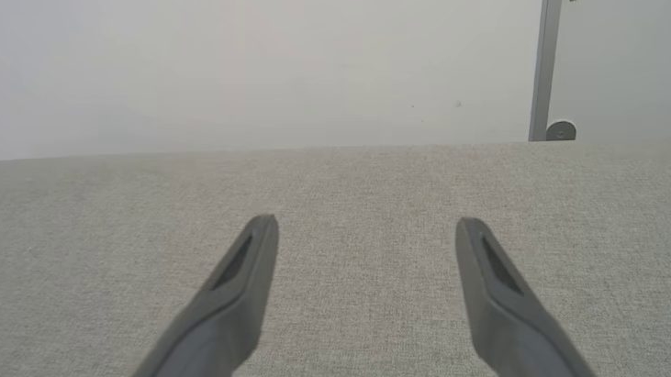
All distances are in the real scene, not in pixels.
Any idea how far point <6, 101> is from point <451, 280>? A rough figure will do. Best guess: 75 cm.
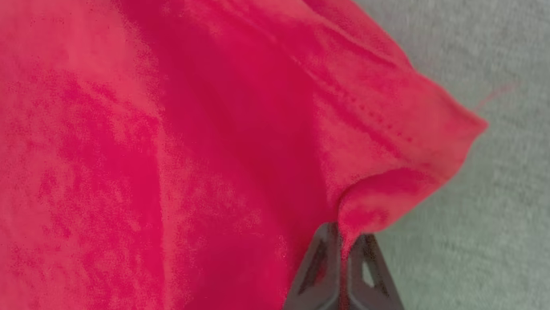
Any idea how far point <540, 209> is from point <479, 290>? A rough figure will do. Best guess: 3 cm.
